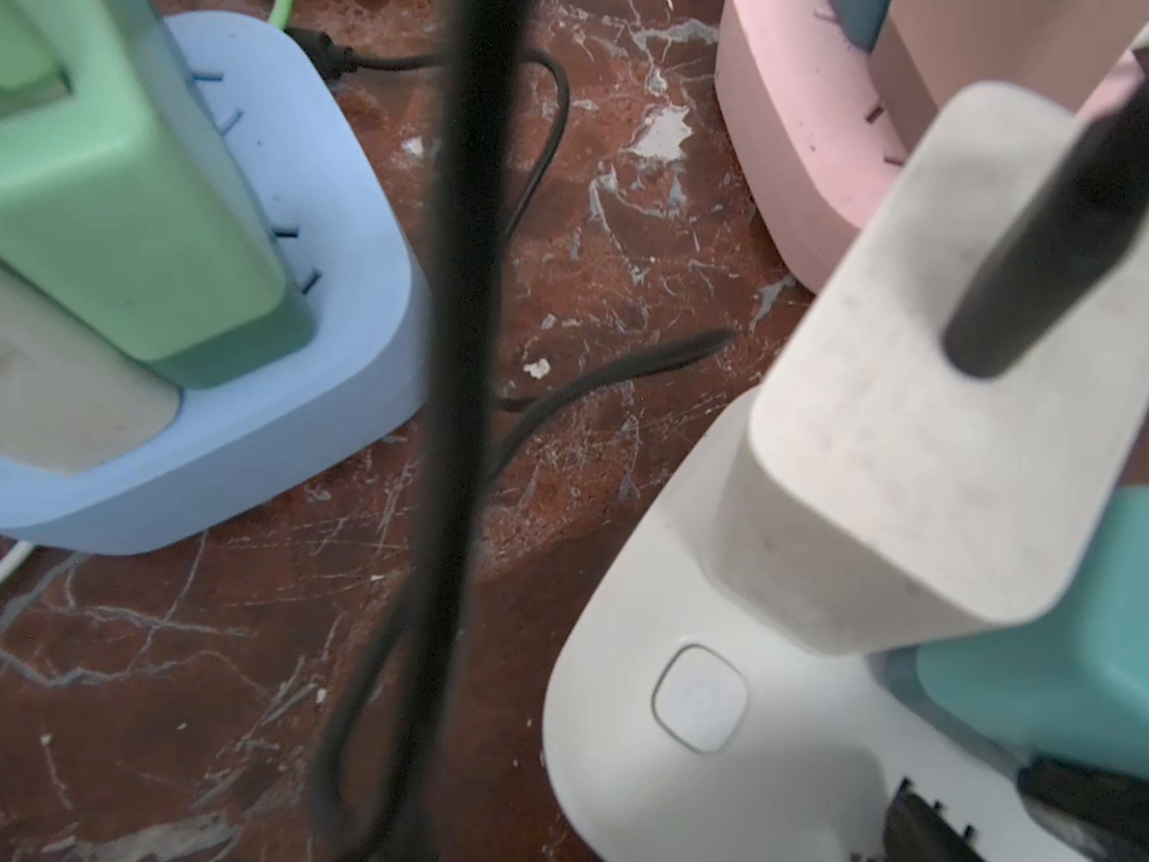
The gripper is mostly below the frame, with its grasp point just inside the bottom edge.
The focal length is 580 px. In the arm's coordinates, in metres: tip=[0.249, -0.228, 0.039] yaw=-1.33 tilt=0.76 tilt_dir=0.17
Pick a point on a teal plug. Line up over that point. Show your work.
Teal plug: pixel (1128, 668)
Where the gripper would land: (652, 827)
Gap right in the picture ≈ 0.047 m
Gap up in the picture ≈ 0.023 m
Picture right, in the arm's axes = (cos(yaw), sin(yaw)) = (cos(-1.33), sin(-1.33)) = (0.238, -0.971)
Picture up, in the arm's axes = (-sin(yaw), cos(yaw)) = (0.971, 0.238)
Move = gap right × picture right + gap up × picture up = 0.047 × (0.238, -0.971) + 0.023 × (0.971, 0.238) = (0.034, -0.040) m
Goal = tip + move = (0.249, -0.228) + (0.034, -0.040) = (0.283, -0.268) m
Distance to move = √(0.034² + (-0.040)²) = 0.052 m
Lined up to begin with (within 0.02 m)? 0.052 ≥ 0.02, so no
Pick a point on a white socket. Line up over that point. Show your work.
White socket: pixel (729, 835)
Where the gripper would land: (652, 827)
Gap right in the picture ≈ 0.013 m
Gap up in the picture ≈ -0.001 m
Picture right, in the arm's axes = (cos(yaw), sin(yaw)) = (cos(-1.33), sin(-1.33)) = (0.238, -0.971)
Picture up, in the arm's axes = (-sin(yaw), cos(yaw)) = (0.971, 0.238)
Move = gap right × picture right + gap up × picture up = 0.013 × (0.238, -0.971) + (-0.001) × (0.971, 0.238) = (0.002, -0.013) m
Goal = tip + move = (0.249, -0.228) + (0.002, -0.013) = (0.251, -0.241) m
Distance to move = √(0.002² + (-0.013)²) = 0.013 m
Lined up to begin with (within 0.02 m)? 0.013 < 0.02, so yes
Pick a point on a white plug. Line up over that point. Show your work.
White plug: pixel (950, 392)
Where the gripper would land: (652, 827)
Gap right in the picture ≈ 0.025 m
Gap up in the picture ≈ 0.046 m
Picture right, in the arm's axes = (cos(yaw), sin(yaw)) = (cos(-1.33), sin(-1.33)) = (0.238, -0.971)
Picture up, in the arm's axes = (-sin(yaw), cos(yaw)) = (0.971, 0.238)
Move = gap right × picture right + gap up × picture up = 0.025 × (0.238, -0.971) + 0.046 × (0.971, 0.238) = (0.051, -0.013) m
Goal = tip + move = (0.249, -0.228) + (0.051, -0.013) = (0.300, -0.241) m
Distance to move = √(0.051² + (-0.013)²) = 0.053 m
Lined up to begin with (within 0.02 m)? 0.053 ≥ 0.02, so no
